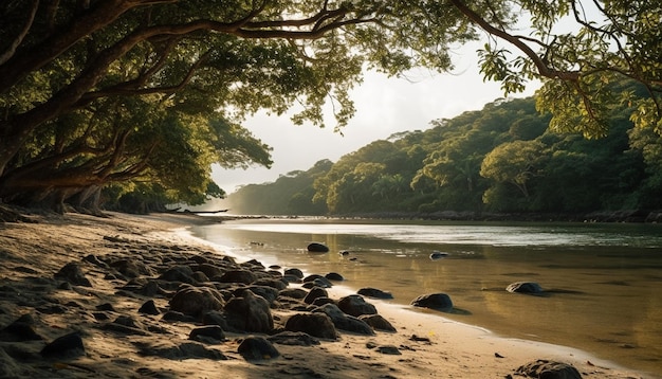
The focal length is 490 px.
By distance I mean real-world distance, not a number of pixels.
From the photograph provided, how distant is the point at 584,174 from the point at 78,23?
65.2m

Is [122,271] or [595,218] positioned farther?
[595,218]

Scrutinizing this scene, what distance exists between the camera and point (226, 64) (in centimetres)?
1333

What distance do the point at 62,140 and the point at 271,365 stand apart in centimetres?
1533

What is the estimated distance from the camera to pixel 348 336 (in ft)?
18.4

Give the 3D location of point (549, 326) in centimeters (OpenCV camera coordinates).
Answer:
(303, 190, 686)

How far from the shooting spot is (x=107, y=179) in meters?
20.2

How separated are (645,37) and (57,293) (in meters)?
7.94

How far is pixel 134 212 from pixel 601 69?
191 feet

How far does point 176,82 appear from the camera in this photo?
49.9 feet

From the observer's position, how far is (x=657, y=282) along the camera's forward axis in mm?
10891

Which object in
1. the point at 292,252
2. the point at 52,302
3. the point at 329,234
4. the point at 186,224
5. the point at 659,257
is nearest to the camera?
the point at 52,302

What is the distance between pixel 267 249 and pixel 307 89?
9.02 meters

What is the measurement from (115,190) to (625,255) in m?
40.8

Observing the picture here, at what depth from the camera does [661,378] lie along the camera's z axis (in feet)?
15.1

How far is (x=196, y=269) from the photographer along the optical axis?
1002 cm

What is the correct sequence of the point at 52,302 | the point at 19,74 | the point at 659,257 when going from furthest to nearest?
the point at 659,257 → the point at 19,74 → the point at 52,302

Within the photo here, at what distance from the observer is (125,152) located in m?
19.4

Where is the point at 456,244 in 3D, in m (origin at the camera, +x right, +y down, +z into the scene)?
(6.06, 2.63, 23.91)

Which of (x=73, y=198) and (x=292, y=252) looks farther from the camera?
(x=73, y=198)

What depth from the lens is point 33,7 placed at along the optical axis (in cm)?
721

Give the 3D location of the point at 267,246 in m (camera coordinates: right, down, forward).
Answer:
(-3.03, 2.68, 23.41)

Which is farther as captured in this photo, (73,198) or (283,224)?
(283,224)
